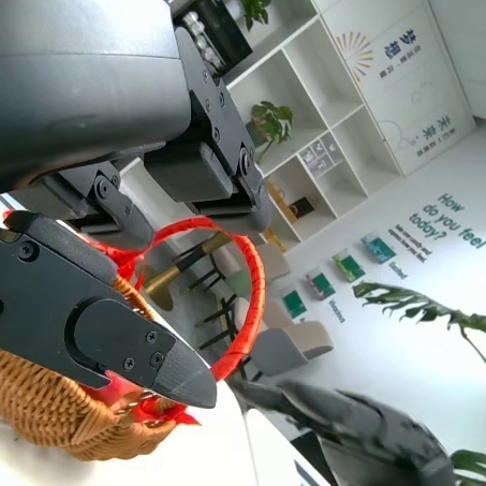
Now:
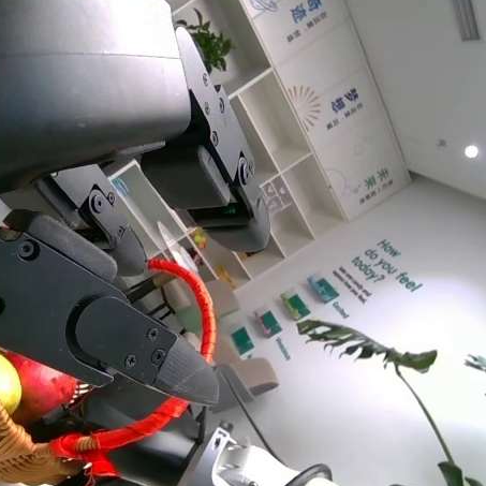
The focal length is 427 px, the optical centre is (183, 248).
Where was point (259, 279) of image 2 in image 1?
[309, 241]
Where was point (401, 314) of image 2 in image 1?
[465, 273]
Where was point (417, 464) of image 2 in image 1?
[485, 428]
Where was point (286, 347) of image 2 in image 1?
[341, 309]
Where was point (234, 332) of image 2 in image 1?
[285, 295]
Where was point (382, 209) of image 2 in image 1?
[443, 161]
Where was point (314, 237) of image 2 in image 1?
[368, 195]
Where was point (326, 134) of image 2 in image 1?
[380, 83]
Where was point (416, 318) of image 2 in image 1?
[483, 276]
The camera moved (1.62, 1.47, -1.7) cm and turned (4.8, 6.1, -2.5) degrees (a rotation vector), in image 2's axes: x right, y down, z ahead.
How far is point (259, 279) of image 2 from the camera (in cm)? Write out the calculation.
Same point in image 1: (309, 241)
Lens distortion: small
With the camera's turn undone = (309, 241) rotated by (-4.8, -6.1, 2.5) degrees = (261, 281)
Parallax in x = 261 - 259 = 2 px, too small to triangulate
Estimated depth: about 400.5 cm
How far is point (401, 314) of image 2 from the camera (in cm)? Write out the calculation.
Same point in image 1: (465, 273)
Lens distortion: small
With the camera's turn undone = (465, 273) rotated by (-4.8, -6.1, 2.5) degrees = (404, 317)
Parallax in x = 404 - 401 = 3 px, too small to triangulate
Estimated depth: about 288.0 cm
